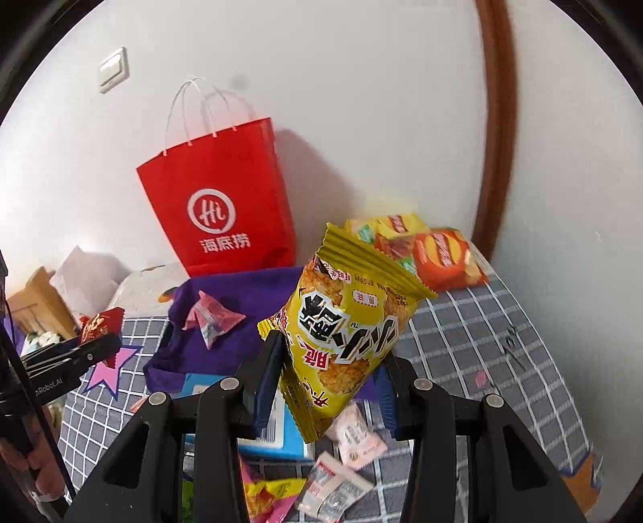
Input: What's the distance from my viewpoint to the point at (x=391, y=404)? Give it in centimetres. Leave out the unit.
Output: 7.0
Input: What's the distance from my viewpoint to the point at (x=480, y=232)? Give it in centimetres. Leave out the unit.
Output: 55.9
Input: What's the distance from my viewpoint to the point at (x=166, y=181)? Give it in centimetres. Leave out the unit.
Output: 31.5
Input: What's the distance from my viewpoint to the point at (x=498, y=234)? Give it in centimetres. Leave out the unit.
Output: 52.0
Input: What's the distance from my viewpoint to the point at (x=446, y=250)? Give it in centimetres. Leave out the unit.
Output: 37.3
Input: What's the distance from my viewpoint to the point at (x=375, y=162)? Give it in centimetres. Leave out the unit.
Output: 45.9
